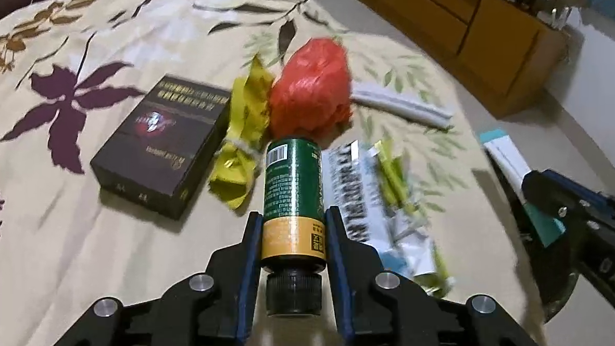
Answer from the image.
Determine the physical width of the yellow wrapper located at x=235, y=169. Answer in a sentence. Edge to edge, the yellow wrapper located at x=235, y=169 spans 0.021 metres.
Do you think the red bag located at x=310, y=99 or the dark box located at x=157, y=157 is closer to the camera? Answer in a sentence. In the depth comparison of the red bag located at x=310, y=99 and the dark box located at x=157, y=157, the closer one is the dark box.
